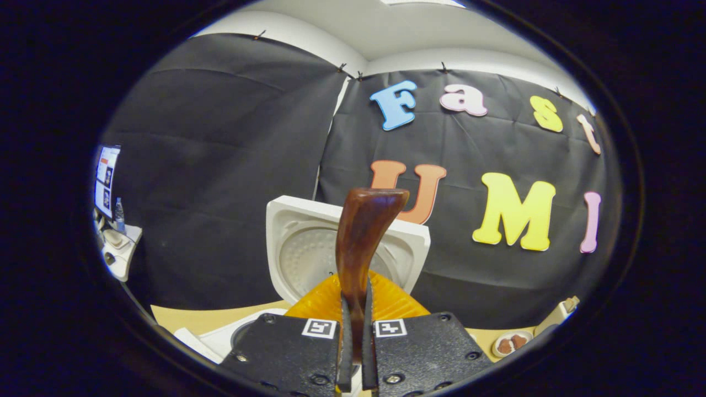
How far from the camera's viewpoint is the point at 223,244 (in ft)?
1.86

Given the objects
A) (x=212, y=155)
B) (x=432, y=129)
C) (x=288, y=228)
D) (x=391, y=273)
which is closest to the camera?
(x=391, y=273)

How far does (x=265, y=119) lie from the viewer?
2.006 feet

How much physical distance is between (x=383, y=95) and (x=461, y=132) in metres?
0.47

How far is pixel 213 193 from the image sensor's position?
530 mm

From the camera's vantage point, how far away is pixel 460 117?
579mm

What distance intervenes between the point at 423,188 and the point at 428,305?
1.705ft

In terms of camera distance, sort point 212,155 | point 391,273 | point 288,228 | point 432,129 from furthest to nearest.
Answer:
point 432,129 > point 212,155 > point 288,228 > point 391,273

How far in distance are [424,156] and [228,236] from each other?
891mm

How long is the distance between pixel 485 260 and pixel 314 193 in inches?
31.70

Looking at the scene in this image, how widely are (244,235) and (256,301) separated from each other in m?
0.42

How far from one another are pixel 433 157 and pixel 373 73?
78.6 centimetres

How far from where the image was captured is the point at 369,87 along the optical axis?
81.6cm

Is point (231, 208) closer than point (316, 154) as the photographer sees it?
Yes

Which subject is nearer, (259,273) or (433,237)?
(433,237)

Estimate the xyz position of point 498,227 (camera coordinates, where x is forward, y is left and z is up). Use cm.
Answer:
(46.2, -52.3, -10.7)

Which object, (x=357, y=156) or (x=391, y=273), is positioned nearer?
(x=391, y=273)

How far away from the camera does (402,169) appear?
2.253ft

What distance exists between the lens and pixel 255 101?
0.56m

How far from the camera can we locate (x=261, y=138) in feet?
2.05

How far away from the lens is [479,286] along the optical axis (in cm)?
43.6

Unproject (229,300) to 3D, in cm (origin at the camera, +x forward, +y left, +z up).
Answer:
(56.9, 60.3, -54.9)

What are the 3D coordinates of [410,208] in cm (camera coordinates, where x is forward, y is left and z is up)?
(64.5, -22.2, -3.0)
